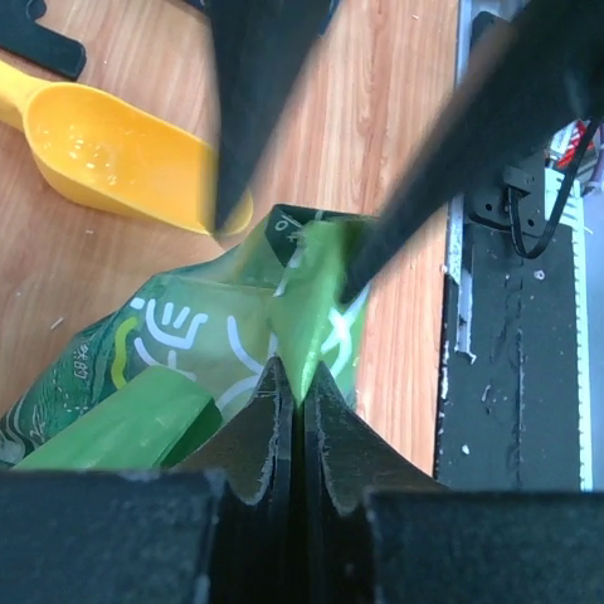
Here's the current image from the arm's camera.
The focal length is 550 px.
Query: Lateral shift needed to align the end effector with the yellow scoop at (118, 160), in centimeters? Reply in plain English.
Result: Maybe 10.0 cm to the left.
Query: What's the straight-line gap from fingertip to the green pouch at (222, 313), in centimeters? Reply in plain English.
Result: That's about 2.8 cm.
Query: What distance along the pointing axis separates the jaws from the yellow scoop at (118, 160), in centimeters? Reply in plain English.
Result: 16.8 cm in the pointing direction.
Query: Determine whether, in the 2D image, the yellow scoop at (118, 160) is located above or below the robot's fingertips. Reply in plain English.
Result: The yellow scoop at (118, 160) appears above the robot's fingertips in the 2D image.
